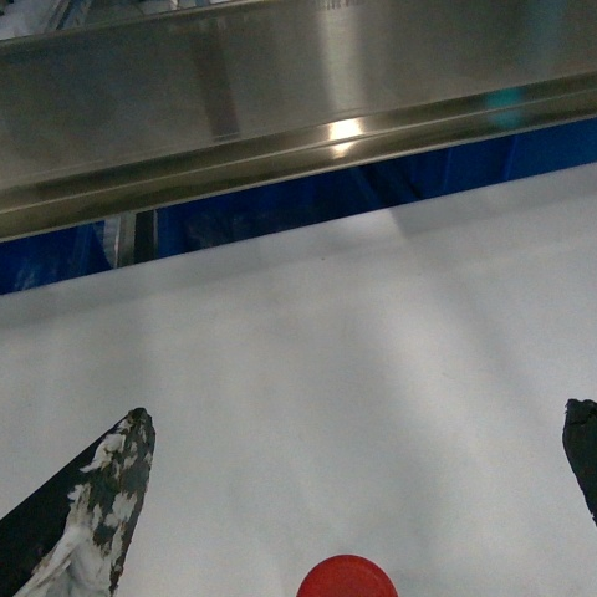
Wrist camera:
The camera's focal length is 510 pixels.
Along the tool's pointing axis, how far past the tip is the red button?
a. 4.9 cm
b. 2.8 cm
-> b.
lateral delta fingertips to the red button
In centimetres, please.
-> 0.1 cm to the left
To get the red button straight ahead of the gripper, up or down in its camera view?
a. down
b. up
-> a.
